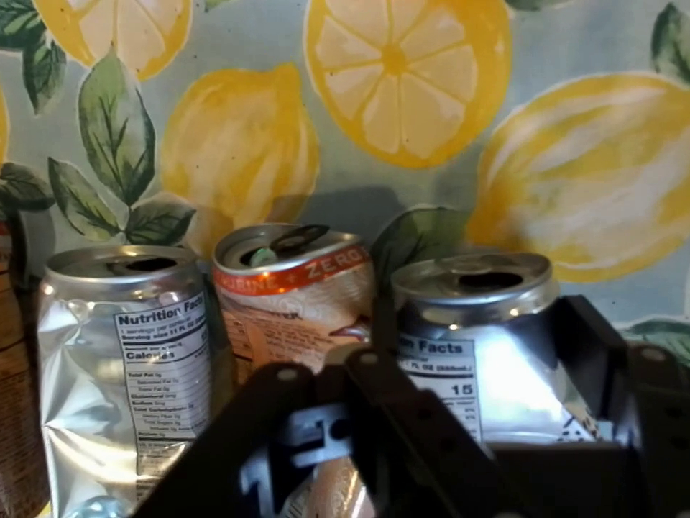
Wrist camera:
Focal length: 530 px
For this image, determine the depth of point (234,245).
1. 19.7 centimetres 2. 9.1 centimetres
1.
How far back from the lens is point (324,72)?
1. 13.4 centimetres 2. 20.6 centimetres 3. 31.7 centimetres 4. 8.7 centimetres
2.
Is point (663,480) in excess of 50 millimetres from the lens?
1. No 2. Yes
2.
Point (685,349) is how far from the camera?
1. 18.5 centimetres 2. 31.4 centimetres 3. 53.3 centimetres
1.
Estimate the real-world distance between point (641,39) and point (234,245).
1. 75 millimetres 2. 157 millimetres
2.
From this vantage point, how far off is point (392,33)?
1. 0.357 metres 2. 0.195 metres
2.
